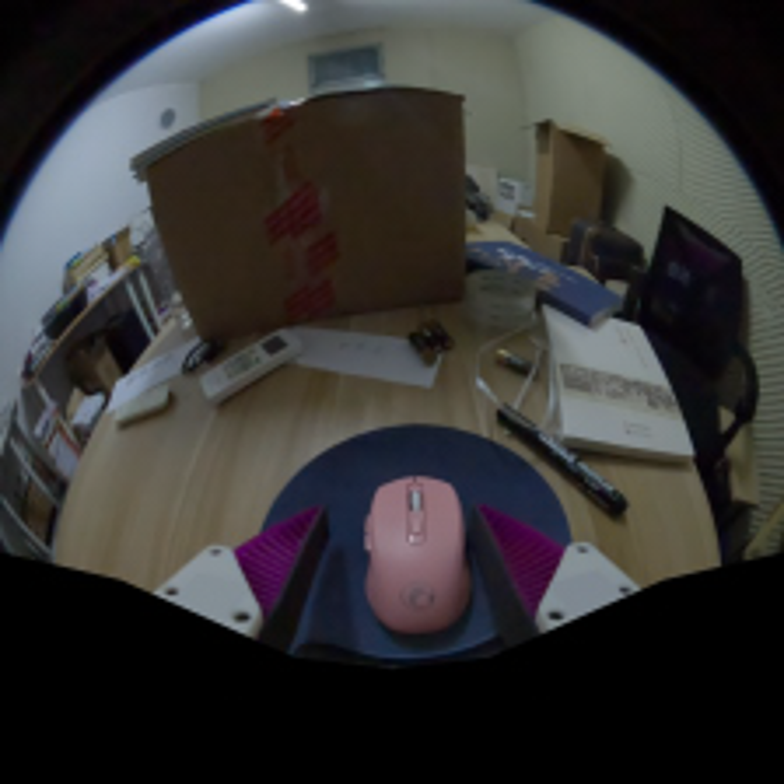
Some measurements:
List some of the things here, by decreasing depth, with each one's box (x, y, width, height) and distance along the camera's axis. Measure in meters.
- cardboard box: [511, 210, 56, 52]; 1.891 m
- blue book: [466, 242, 157, 84]; 0.392 m
- white paper sheet: [108, 336, 92, 77]; 0.392 m
- white remote control: [200, 329, 101, 77]; 0.350 m
- white paper sheet: [294, 326, 147, 62]; 0.345 m
- cardboard box: [147, 88, 319, 252]; 0.309 m
- white book: [542, 304, 151, 158]; 0.260 m
- black marker pen: [497, 402, 129, 112]; 0.202 m
- pink computer mouse: [364, 476, 108, 158]; 0.164 m
- dark blue mouse pad: [262, 427, 308, 235]; 0.156 m

